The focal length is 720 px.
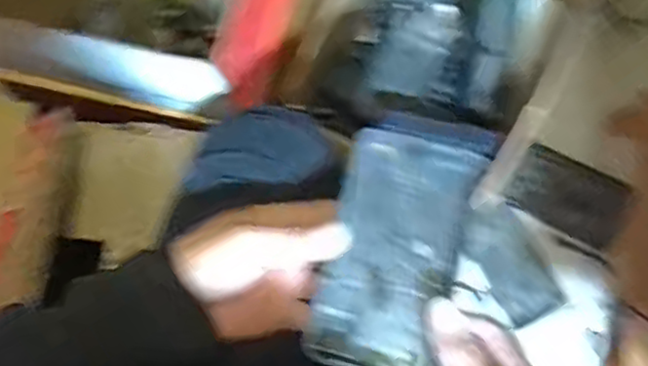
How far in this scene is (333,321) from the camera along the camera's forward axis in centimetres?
46.0

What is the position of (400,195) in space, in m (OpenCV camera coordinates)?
(0.050, 0.008, 0.478)

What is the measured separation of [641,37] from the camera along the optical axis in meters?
1.08

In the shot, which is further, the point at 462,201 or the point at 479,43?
the point at 479,43

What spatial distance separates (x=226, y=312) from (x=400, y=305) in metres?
0.11

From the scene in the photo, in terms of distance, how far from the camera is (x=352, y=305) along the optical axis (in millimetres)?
464

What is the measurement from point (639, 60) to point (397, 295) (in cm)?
79.6

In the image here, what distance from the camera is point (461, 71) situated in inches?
36.76

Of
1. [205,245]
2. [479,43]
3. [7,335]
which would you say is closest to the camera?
[7,335]

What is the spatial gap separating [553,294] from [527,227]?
3.65 inches

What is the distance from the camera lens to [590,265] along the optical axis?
3.132 feet

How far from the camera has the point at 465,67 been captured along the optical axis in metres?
0.93

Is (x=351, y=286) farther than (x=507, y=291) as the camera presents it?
No

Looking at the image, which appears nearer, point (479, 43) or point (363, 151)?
point (363, 151)

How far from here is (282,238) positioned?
0.45 metres

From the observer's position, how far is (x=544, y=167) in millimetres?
981

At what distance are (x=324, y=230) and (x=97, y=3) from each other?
660 mm

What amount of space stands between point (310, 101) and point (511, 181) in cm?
29.4

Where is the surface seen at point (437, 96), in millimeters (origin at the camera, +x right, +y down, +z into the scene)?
(145, -111, 929)

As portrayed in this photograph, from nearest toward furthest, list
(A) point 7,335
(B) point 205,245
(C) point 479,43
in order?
(A) point 7,335
(B) point 205,245
(C) point 479,43

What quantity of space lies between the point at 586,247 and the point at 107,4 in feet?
2.36

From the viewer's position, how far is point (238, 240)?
0.45 m

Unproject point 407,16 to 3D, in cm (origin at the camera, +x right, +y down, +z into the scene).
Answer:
(10.9, -21.6, 93.8)
